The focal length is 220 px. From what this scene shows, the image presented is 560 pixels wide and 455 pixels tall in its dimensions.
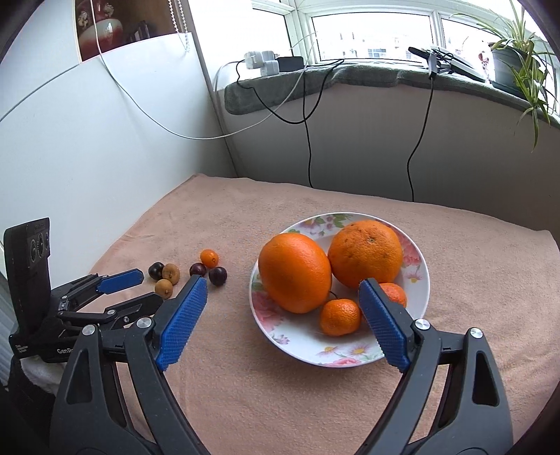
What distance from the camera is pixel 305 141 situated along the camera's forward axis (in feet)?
1.518

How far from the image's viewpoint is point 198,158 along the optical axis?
20.83 inches

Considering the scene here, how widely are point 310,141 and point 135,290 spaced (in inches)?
17.66

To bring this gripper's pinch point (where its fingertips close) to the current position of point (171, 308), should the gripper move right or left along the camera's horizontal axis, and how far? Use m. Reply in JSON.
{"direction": "left", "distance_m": 0.049}

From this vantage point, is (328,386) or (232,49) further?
(232,49)

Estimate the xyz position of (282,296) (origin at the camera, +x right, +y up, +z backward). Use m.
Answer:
(0.001, -0.065, -0.176)

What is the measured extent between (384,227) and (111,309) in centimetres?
25.0

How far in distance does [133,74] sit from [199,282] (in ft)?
1.582

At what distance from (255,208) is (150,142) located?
0.970 feet

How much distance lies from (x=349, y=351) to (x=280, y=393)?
71mm

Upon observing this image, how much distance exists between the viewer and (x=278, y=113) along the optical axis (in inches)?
17.73

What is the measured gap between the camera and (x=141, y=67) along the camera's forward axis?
0.304 metres

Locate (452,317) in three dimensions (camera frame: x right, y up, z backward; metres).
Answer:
(0.175, -0.099, -0.151)

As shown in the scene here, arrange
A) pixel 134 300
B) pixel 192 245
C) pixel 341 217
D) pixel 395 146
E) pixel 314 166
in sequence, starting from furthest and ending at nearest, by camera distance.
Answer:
pixel 314 166, pixel 395 146, pixel 192 245, pixel 341 217, pixel 134 300

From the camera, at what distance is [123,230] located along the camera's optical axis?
0.377 meters

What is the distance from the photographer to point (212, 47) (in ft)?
1.433

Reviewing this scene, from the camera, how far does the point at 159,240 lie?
0.348 m

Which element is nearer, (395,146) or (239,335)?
(239,335)

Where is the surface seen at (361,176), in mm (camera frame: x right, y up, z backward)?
(176, 98, -444)

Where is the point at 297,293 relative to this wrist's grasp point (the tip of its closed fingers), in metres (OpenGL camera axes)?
(0.012, -0.023, -0.040)

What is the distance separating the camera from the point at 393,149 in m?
0.369

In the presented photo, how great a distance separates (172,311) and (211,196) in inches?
14.46

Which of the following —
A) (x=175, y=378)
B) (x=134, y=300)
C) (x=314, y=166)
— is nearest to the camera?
(x=134, y=300)

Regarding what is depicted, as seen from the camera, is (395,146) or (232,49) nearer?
(395,146)

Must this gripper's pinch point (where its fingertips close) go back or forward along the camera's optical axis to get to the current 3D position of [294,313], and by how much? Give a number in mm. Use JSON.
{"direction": "forward", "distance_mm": 55}

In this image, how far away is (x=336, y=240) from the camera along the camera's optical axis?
199 millimetres

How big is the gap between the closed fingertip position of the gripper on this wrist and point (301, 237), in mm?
66
